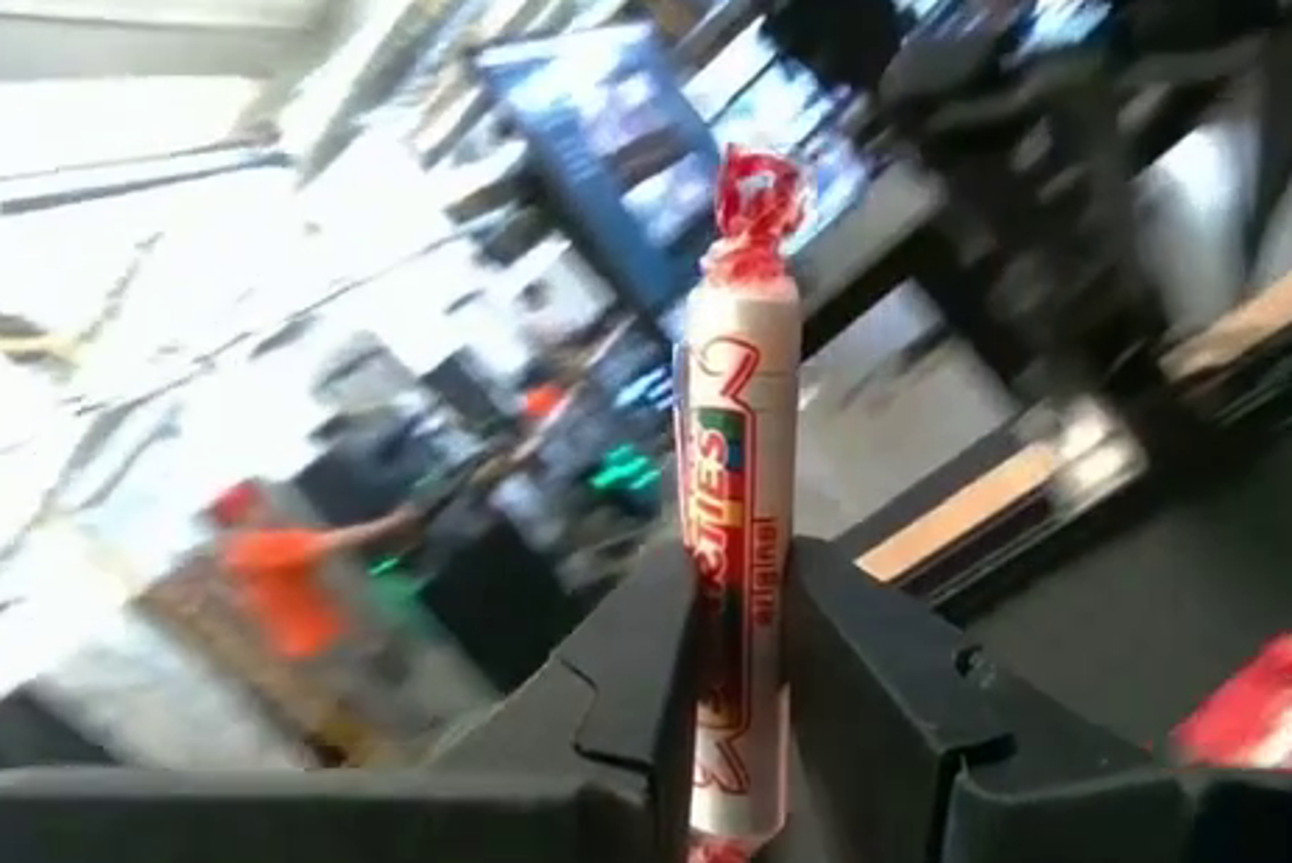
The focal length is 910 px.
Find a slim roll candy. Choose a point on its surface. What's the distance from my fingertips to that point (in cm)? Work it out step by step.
Where the fingertips would meet: at (752, 588), depth: about 11.0 cm
Slim roll candy: at (738, 518), depth: about 9.8 cm
Forward = object depth - fingertip depth = 9.8 - 11.0 = -1.2 cm
Right of the fingertips: about -0.3 cm
Down from the fingertips: about -1.0 cm
Distance = sqrt(forward^2 + right^2 + down^2) = sqrt((-1.2)^2 + (-0.3)^2 + (-1.0)^2) = 1.6 cm
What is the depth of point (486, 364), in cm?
481.3
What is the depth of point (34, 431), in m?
4.252
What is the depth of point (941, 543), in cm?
74.9
